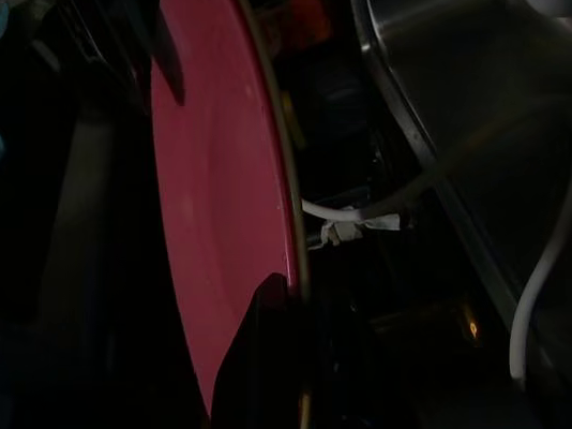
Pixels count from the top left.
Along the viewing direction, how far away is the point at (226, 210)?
0.180 metres
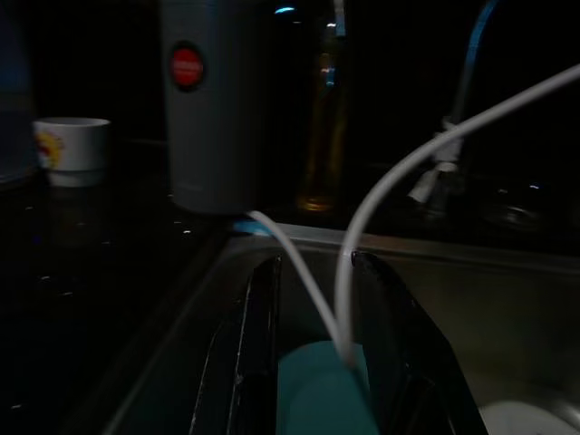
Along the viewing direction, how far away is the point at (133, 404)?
0.224 metres
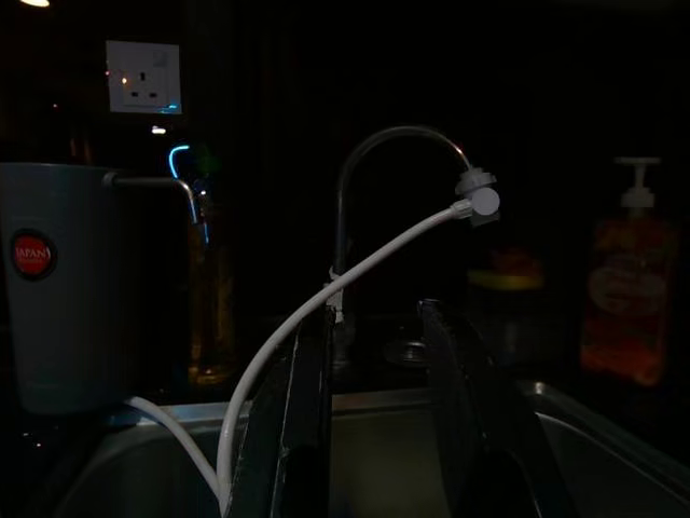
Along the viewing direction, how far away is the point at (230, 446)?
0.343 metres
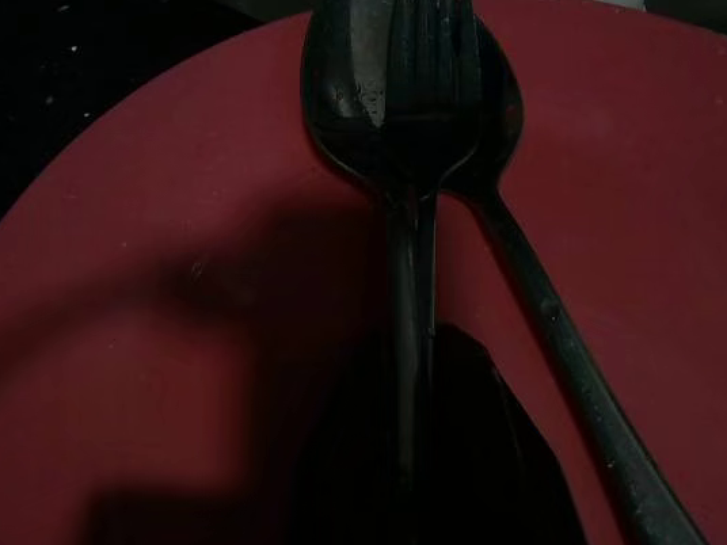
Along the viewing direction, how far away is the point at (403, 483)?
0.081 metres
